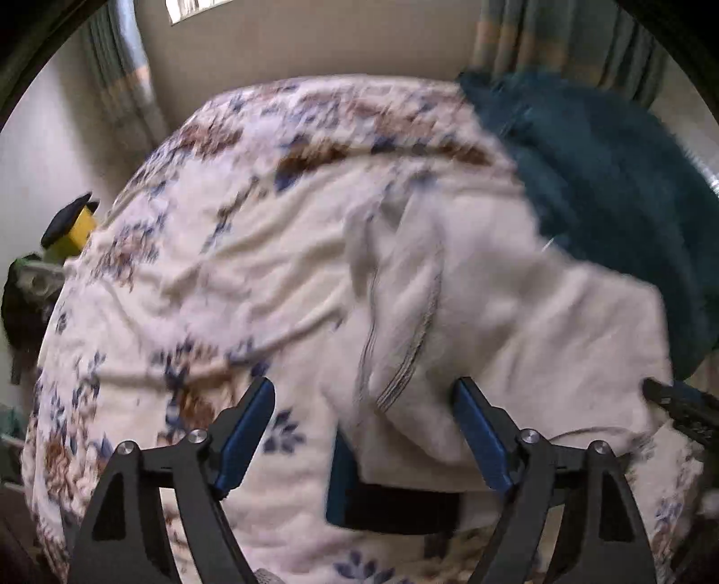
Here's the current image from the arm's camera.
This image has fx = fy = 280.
Okay, how far behind the folded beige garment located at (508, 332) does the floral bedspread located at (234, 251) sit in mm? A rough figure will do.

245

Is distance camera to the spot at (543, 387) smaller than 300 mm?

yep

Is the spot at (459, 372) more remote from the camera than the spot at (433, 88)?

nope

Need to know the nearer one: the spot at (197, 372) or the spot at (575, 400).

spot at (575, 400)

Is it more than 700 mm from the camera to the spot at (303, 227)?

nope

What's the depth of the spot at (568, 273) in this frame in mm? A rough figure will do.

185

